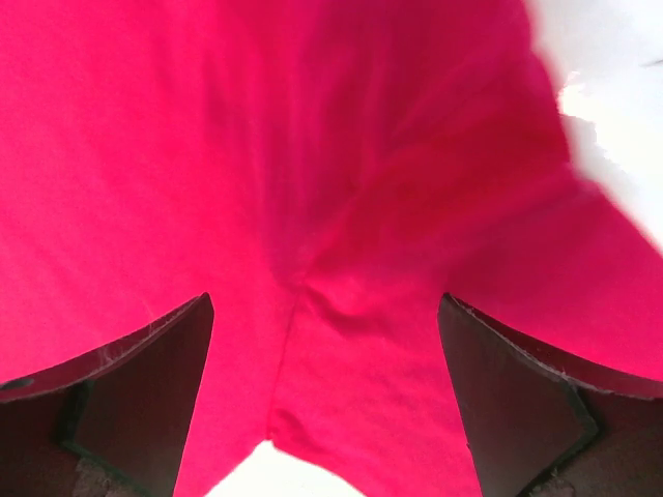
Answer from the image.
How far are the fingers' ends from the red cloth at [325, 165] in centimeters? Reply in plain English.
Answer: Straight-line range from the fingertips to the red cloth: 5.2 cm.
